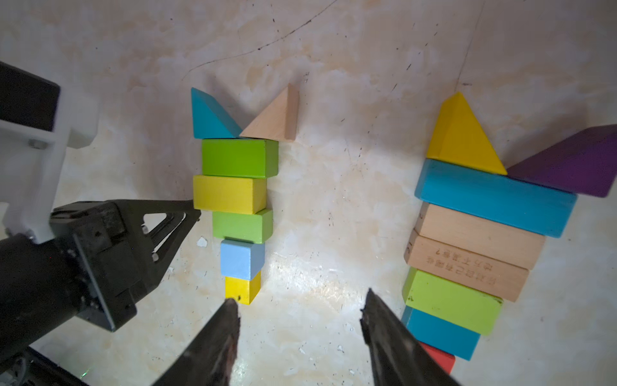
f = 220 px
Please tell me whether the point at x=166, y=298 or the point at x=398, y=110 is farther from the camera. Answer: The point at x=166, y=298.
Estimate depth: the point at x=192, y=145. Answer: About 22.5 centimetres.
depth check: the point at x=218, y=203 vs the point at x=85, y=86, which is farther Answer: The point at x=85, y=86.
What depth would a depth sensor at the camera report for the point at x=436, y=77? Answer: About 16.5 centimetres.
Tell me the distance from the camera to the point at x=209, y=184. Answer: About 19.1 centimetres.
